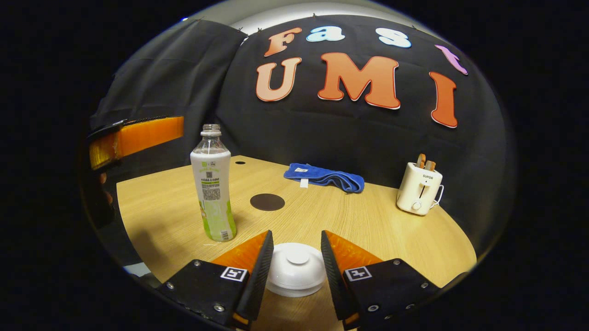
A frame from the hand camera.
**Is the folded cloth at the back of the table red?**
No, the cloth at the back of the table is blue.

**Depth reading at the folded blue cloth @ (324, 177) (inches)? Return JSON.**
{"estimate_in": 23.1}

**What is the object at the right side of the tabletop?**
It is a white toaster with brown slices sticking out of the top.

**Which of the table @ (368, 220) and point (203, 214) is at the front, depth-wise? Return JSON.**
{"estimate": "point (203, 214)"}

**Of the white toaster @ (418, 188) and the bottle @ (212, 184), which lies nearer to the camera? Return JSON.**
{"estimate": "bottle"}

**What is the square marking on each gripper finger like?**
Each finger has a black-and-white square tag with a blocky pattern.

